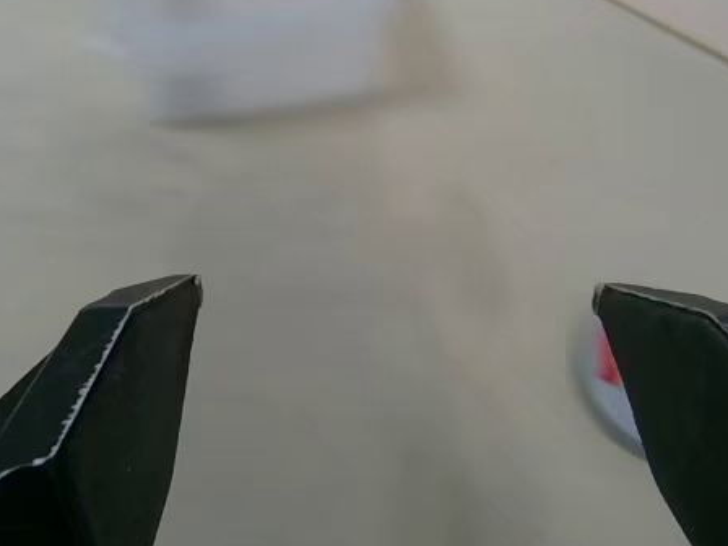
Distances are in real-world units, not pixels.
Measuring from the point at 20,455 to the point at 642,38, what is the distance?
0.904 feet

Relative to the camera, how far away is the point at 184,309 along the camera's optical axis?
0.305ft

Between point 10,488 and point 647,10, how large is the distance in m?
0.294

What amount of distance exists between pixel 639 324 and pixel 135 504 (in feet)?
0.225

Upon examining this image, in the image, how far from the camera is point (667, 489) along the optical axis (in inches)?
3.31

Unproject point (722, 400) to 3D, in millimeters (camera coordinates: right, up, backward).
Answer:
(40, -14, -73)

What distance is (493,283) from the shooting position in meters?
0.195

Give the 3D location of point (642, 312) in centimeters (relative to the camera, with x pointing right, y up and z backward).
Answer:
(3.8, -0.5, -8.9)

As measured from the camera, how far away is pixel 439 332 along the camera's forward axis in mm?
180

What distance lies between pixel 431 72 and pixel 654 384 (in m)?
0.191

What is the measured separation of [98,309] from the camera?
2.92 inches

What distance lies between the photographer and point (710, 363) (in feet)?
0.244

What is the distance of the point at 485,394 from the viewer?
16.1 centimetres

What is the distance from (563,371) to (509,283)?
0.035m

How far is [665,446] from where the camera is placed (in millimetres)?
84

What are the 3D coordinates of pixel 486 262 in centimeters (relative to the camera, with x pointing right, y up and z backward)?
(3.8, 0.3, -20.0)

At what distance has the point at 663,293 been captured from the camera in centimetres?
9.1
